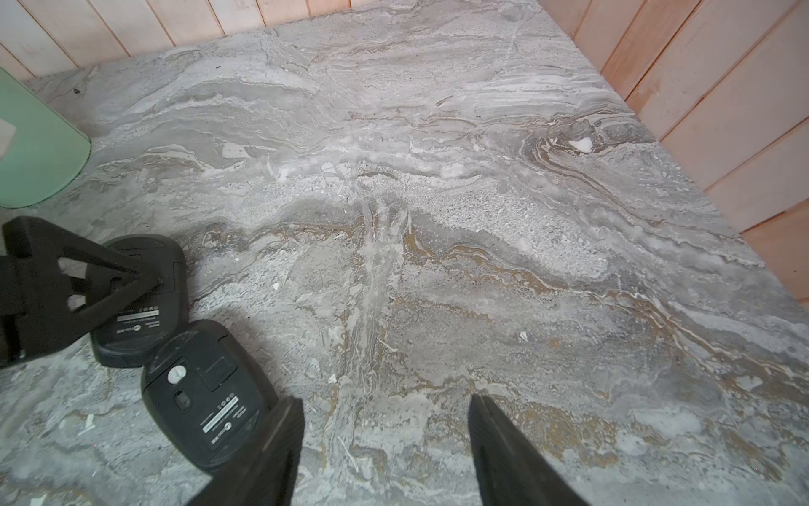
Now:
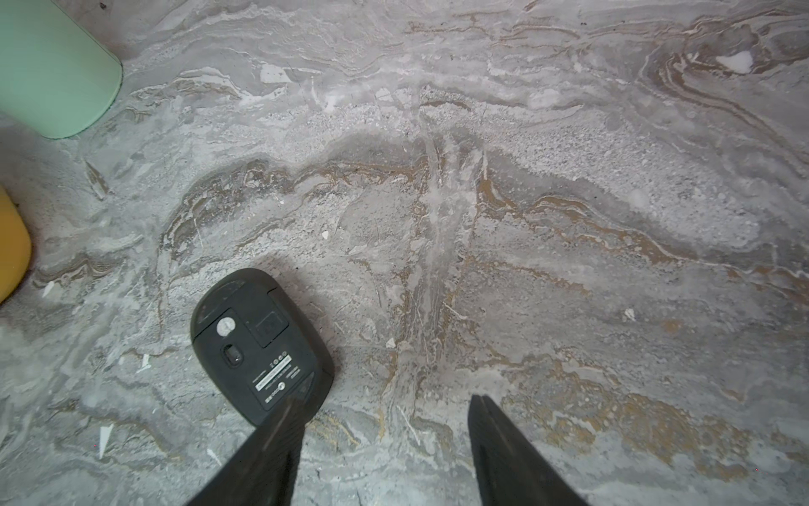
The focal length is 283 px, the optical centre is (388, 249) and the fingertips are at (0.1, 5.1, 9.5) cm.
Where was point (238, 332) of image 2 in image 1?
[188, 379]
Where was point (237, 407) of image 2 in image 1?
[185, 454]
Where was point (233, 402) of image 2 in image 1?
[181, 449]
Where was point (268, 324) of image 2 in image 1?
[217, 369]
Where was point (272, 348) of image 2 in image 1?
[221, 390]
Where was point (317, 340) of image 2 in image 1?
[264, 381]
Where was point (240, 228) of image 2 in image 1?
[196, 284]
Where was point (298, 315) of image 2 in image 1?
[247, 359]
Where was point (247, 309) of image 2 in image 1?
[198, 356]
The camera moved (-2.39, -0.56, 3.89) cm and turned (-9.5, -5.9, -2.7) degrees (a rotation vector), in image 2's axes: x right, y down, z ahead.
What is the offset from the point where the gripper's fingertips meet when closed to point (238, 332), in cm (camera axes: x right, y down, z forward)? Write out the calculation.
Same point in image 1: (188, 379)
Lens distortion: small, but non-square pixels can throw off triangulation
Depth ≈ 16.9 cm
Right of the camera ≈ -8.9 cm
Down from the camera ≈ 4.6 cm
Offset = (right, down, depth) - fingertips = (-8.9, 4.6, 16.9) - (0.1, 5.1, 9.5) = (-9.0, -0.5, 7.4) cm
Between the fingers? no
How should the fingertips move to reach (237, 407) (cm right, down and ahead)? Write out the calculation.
Same point in image 1: (185, 454)
Lens distortion: small, but non-square pixels can throw off triangulation
Depth ≈ 15.7 cm
Right of the camera ≈ -8.4 cm
Down from the camera ≈ 8.2 cm
Offset = (right, down, depth) - fingertips = (-8.4, 8.2, 15.7) - (0.1, 5.1, 9.5) = (-8.5, 3.1, 6.2) cm
Between the fingers? no
